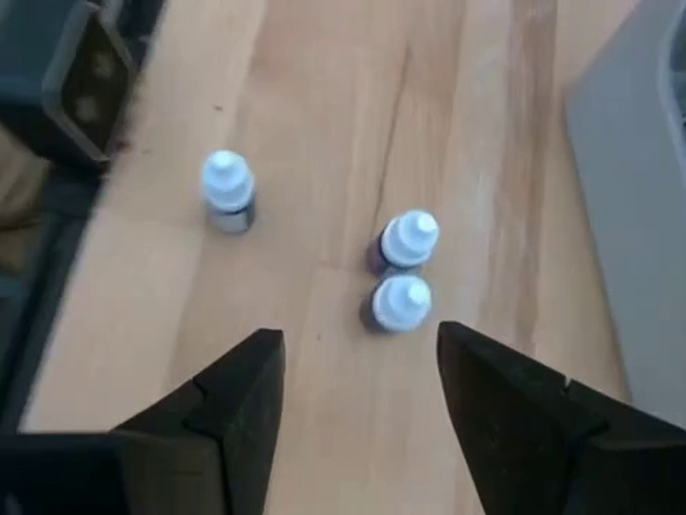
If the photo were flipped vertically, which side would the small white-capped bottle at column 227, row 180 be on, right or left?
left
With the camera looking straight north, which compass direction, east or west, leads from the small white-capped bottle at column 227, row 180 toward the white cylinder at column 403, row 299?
east
